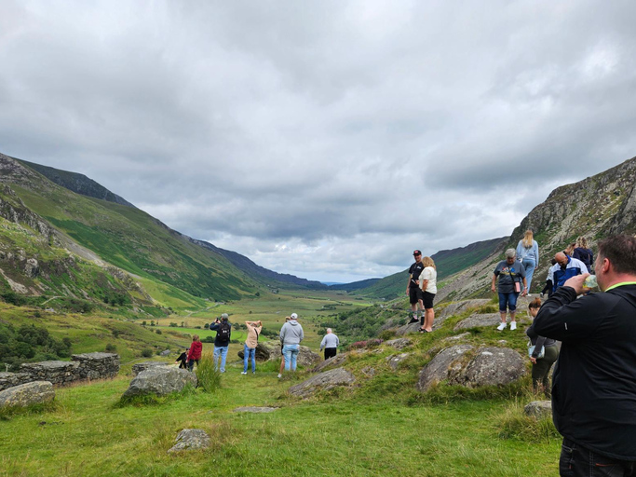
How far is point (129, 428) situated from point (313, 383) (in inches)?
251

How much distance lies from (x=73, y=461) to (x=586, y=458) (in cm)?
893

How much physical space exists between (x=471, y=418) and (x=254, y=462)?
5569 mm

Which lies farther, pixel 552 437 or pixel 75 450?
pixel 75 450

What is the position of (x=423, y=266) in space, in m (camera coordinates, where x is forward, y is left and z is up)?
(14.62, -4.61, -1.27)

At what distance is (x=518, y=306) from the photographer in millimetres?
17050

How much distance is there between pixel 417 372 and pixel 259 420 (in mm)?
5923

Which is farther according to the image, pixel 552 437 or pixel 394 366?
pixel 394 366

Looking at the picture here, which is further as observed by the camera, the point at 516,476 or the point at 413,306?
the point at 413,306

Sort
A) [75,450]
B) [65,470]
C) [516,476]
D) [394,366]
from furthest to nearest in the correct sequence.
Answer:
[394,366]
[75,450]
[65,470]
[516,476]

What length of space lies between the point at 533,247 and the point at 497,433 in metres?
9.79

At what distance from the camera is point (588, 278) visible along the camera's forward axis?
151 inches

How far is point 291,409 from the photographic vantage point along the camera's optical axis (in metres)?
10.7

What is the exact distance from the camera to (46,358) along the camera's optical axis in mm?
69950

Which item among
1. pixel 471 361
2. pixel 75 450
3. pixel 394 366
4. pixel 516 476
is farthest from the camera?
pixel 394 366

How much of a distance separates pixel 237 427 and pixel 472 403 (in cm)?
638

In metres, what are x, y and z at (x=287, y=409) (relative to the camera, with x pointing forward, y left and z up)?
(10.78, 1.01, -5.59)

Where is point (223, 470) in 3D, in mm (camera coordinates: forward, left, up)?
(5698, 1626, -4022)

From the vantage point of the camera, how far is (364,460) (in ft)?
20.6

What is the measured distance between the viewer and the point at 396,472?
5.69m

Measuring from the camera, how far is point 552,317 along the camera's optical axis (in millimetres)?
3476

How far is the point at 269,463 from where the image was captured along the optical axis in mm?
5962

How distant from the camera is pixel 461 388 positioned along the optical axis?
31.9 ft
